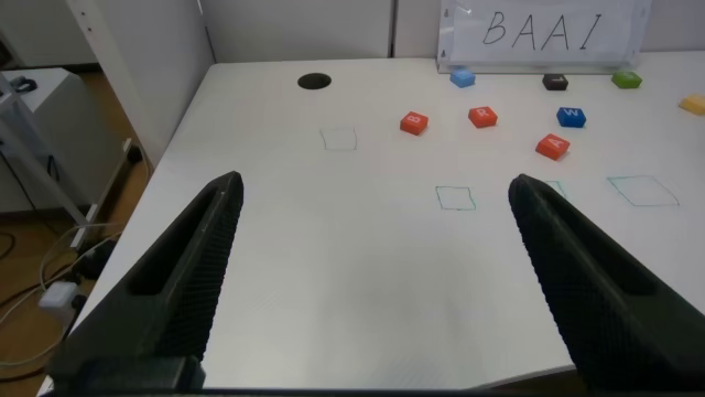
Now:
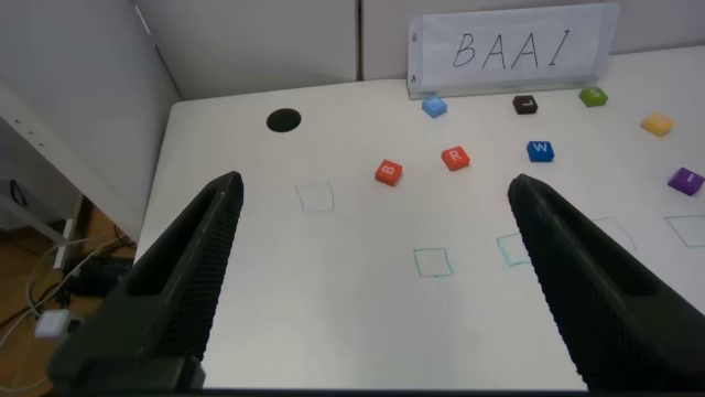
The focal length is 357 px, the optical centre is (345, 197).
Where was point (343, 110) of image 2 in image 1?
[372, 77]
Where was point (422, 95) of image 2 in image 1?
[451, 69]
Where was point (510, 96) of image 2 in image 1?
[540, 76]
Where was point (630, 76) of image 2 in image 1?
[665, 68]
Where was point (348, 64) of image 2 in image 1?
[381, 43]
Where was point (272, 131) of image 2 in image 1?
[302, 88]
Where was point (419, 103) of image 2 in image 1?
[447, 76]
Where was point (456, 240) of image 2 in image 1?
[481, 182]
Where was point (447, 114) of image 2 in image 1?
[475, 85]
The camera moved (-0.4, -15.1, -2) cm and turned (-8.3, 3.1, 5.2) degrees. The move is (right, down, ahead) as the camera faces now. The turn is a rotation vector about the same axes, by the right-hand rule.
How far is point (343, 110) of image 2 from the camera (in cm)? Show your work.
Match in image 1: (372, 77)
Lens distortion: small
With the camera's turn undone = (372, 77) rotated by (8.3, -3.1, -5.2) degrees = (340, 15)
Shift in y = 15 - 110 = -95 px
Pixels from centre = 15 - 197 = -182 px
Depth = (focal length * move down - pixels from centre * move ahead) / shift = (357 * (-15.1) - (-182) * (-2)) / (-95) = (-5390.7 - 364) / (-95) = -5754.7 / (-95) = 60.6 cm
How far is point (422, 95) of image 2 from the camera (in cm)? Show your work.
Match in image 1: (451, 69)
Lens distortion: small
With the camera's turn undone = (451, 69) rotated by (8.3, -3.1, -5.2) degrees = (422, 0)
Shift in y = 0 - 95 = -95 px
Pixels from centre = 0 - 197 = -197 px
Depth = (focal length * move down - pixels from centre * move ahead) / shift = (357 * (-15.1) - (-197) * (-2)) / (-95) = (-5390.7 - 394) / (-95) = -5784.7 / (-95) = 60.9 cm
